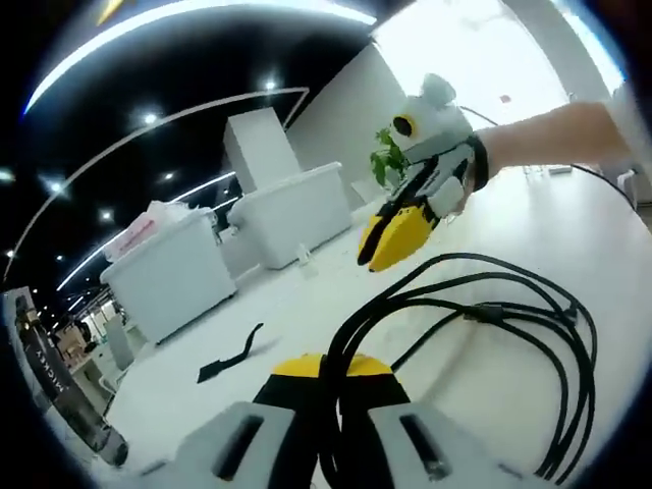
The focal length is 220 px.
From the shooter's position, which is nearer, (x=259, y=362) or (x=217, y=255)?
(x=259, y=362)

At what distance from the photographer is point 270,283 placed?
55.0cm

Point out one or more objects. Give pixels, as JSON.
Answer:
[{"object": "looped black cable", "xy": [490, 316]}]

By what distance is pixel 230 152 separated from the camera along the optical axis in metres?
2.788

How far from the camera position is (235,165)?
9.421 feet

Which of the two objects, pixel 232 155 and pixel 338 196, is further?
pixel 232 155

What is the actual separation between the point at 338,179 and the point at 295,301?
1.688 ft

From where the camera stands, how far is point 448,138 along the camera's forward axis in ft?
0.511

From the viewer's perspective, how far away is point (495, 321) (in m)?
0.127

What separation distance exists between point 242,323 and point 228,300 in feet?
0.855

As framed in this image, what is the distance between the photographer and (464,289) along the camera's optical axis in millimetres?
188

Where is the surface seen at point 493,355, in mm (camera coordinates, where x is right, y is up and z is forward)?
(111, -74, 105)

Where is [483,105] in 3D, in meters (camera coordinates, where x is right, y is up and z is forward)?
(1.471, 1.404, 1.362)

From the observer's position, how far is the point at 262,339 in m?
0.279

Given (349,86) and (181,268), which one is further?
(349,86)

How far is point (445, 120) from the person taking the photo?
14.9 centimetres

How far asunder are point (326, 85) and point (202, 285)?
3.400m

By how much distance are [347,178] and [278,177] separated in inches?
45.92
